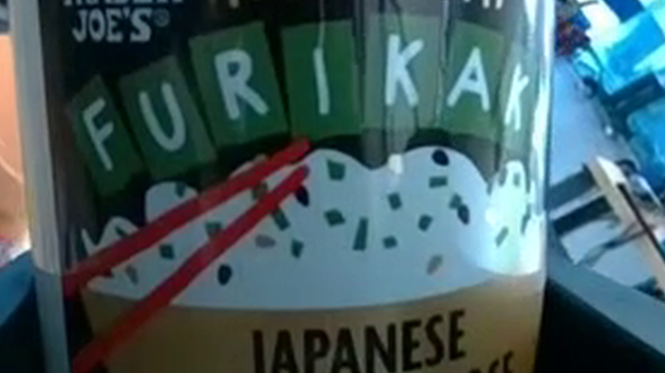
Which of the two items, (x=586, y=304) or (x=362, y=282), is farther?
(x=586, y=304)

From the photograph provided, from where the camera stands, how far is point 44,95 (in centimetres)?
7.5

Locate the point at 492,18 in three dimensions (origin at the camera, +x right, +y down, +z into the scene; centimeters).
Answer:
(1.5, -1.6, 7.6)

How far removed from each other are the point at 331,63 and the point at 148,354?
0.106ft

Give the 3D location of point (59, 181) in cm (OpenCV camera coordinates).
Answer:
(-2.7, 0.0, 7.6)

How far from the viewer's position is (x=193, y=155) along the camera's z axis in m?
0.070

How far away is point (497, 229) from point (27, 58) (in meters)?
0.050

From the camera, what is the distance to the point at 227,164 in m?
0.070

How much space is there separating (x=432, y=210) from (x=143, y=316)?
0.095ft

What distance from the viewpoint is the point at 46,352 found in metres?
0.084

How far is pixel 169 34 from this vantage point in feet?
0.225

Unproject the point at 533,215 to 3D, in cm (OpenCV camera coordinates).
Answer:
(2.0, 0.3, 8.5)

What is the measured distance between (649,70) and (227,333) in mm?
4472

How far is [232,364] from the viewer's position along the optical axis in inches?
2.87

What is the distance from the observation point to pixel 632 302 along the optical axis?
9.5 centimetres

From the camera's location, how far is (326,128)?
0.071 m

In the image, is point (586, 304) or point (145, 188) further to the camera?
point (586, 304)

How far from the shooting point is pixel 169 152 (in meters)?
0.071
